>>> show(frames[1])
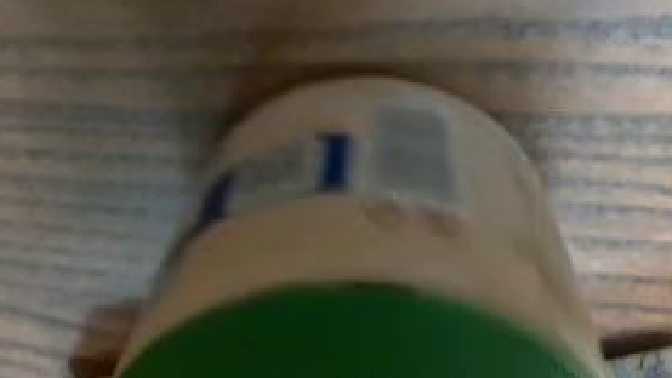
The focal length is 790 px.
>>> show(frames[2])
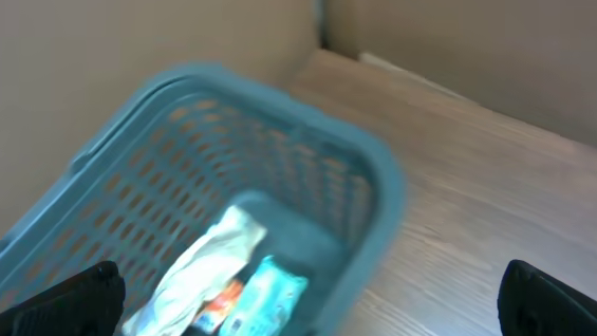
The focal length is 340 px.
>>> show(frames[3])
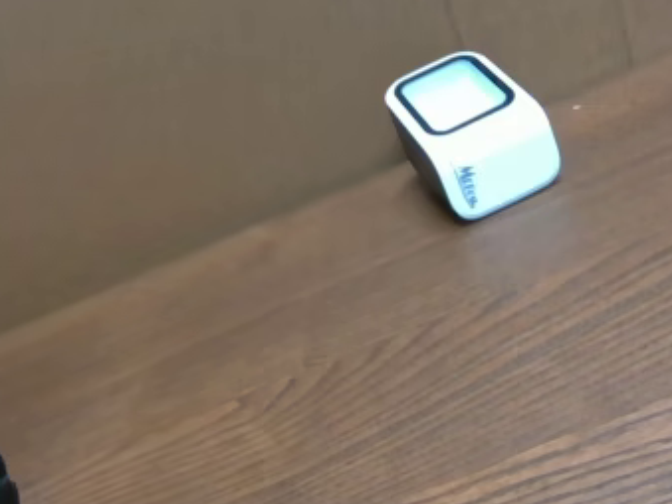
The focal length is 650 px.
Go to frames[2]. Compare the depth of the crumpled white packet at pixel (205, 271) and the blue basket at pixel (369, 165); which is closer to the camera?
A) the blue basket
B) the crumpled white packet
A
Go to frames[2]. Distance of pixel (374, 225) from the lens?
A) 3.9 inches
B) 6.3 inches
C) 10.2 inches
C
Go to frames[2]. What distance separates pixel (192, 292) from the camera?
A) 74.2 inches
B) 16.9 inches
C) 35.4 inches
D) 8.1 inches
B
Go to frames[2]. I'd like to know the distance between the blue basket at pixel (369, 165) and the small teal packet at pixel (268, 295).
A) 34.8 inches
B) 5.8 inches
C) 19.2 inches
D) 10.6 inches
D
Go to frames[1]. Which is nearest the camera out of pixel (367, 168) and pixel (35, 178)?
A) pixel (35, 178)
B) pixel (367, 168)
B
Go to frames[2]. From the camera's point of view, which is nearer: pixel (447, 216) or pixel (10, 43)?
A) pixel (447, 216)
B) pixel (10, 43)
B
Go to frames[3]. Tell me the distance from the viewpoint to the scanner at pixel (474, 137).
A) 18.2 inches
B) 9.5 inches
A
